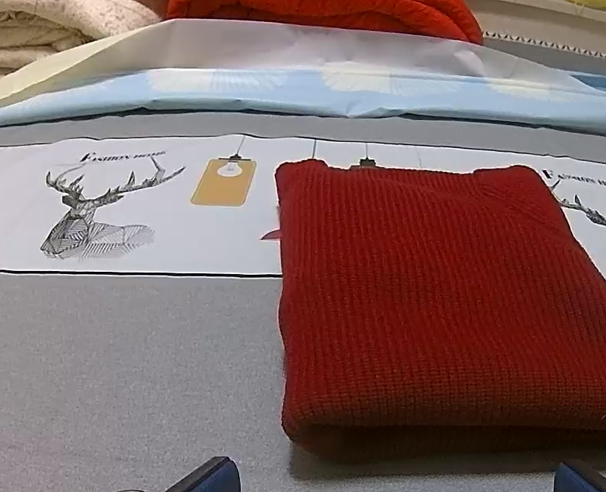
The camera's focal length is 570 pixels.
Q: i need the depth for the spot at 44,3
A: 91.0 centimetres
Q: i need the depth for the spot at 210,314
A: 45.0 centimetres
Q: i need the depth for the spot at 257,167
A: 67.8 centimetres
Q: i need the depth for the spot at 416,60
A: 95.8 centimetres
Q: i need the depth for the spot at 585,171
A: 70.2 centimetres
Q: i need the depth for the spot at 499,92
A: 90.6 centimetres
